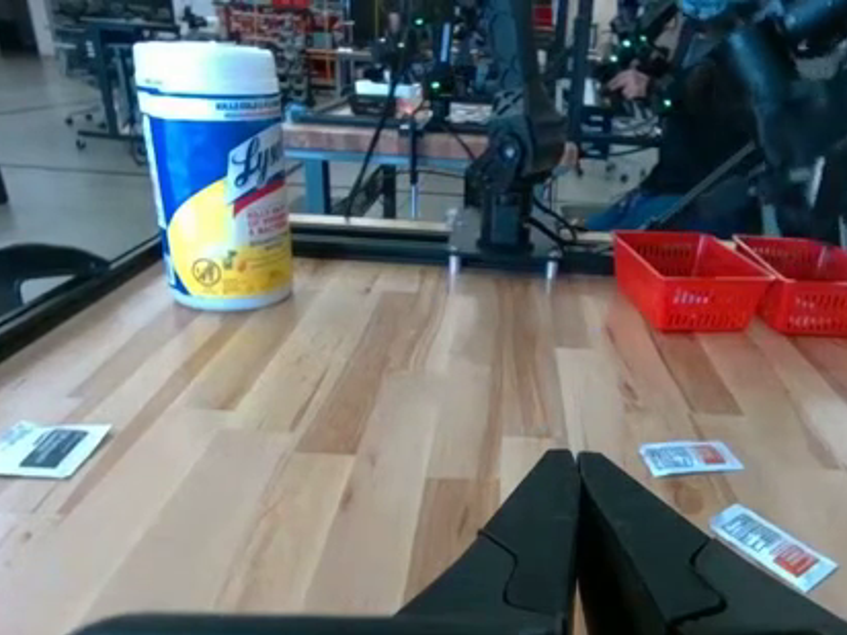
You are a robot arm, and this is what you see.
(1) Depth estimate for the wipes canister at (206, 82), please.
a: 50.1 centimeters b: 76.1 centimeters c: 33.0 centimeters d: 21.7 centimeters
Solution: a
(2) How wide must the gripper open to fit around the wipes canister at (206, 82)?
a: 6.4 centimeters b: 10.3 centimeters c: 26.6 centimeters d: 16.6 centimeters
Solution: b
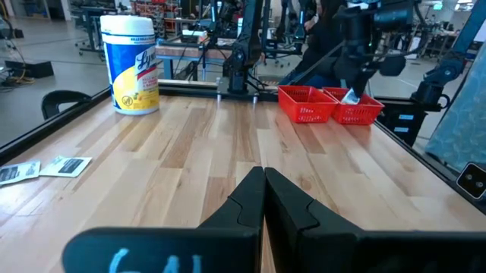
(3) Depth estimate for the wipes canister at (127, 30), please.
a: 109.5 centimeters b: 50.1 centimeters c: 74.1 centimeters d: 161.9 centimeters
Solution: b
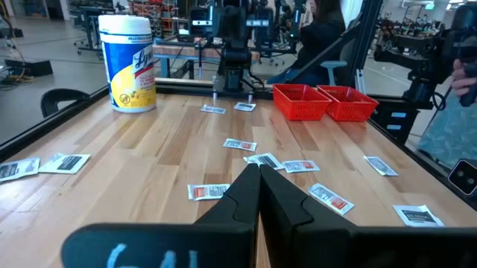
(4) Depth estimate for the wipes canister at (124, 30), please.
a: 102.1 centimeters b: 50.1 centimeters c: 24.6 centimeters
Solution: b
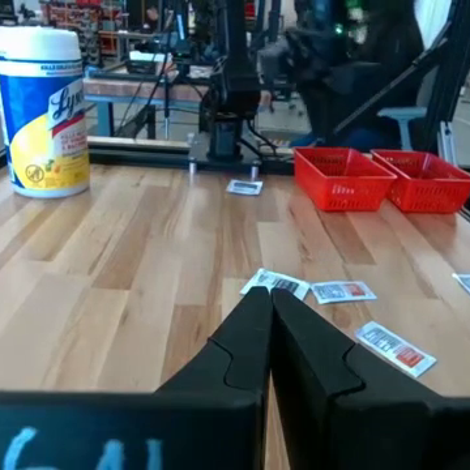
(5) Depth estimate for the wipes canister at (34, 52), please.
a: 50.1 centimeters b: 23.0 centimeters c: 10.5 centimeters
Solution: a
